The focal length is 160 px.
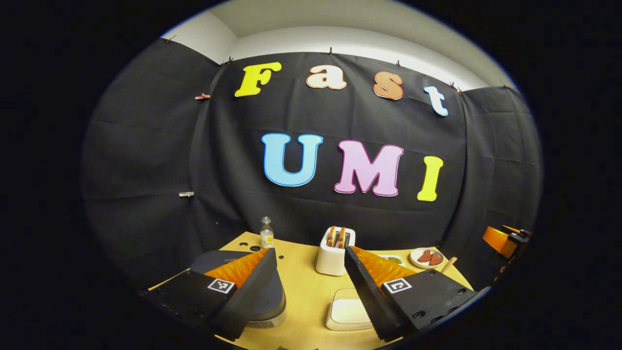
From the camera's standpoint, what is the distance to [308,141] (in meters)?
0.777

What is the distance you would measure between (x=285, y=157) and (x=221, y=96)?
713 millimetres

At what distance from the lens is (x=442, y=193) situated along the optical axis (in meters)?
0.688

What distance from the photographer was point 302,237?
2.632 feet

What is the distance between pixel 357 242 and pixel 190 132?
1283 mm

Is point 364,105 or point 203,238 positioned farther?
point 203,238

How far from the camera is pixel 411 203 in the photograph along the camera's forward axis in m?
0.729

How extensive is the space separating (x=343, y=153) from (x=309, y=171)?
0.202 m

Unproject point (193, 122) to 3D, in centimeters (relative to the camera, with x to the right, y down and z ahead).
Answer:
(-78.1, -42.2, 74.4)

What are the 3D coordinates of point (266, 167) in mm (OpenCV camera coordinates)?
(-240, -63, 806)

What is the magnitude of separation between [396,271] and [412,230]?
0.897m

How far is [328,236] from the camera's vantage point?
0.575 metres

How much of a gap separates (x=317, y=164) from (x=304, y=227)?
0.387 metres

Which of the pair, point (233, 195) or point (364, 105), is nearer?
point (364, 105)

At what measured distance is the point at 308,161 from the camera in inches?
30.75

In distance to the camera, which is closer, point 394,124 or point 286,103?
point 394,124

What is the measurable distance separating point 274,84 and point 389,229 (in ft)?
3.901

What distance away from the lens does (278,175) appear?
80.0 centimetres

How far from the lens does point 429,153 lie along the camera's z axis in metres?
0.674

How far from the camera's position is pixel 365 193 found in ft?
2.492

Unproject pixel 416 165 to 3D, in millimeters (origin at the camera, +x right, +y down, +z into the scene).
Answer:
(580, -80, 710)
